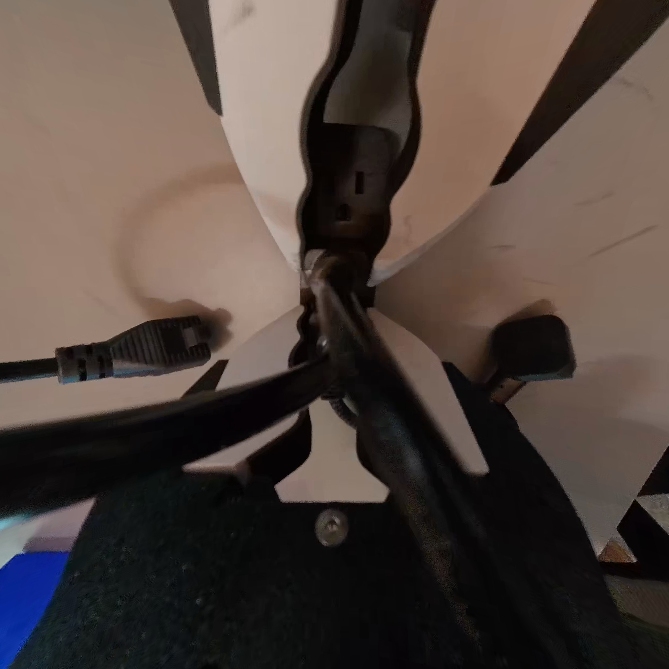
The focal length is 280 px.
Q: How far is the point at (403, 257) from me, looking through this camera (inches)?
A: about 3.7 inches
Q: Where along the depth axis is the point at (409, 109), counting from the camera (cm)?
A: about 13.3 centimetres
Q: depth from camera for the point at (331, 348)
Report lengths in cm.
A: about 7.2 centimetres
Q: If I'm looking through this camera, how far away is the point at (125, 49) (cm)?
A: about 12.6 centimetres
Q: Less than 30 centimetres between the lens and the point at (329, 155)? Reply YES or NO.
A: YES
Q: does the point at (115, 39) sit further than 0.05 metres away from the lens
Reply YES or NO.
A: YES
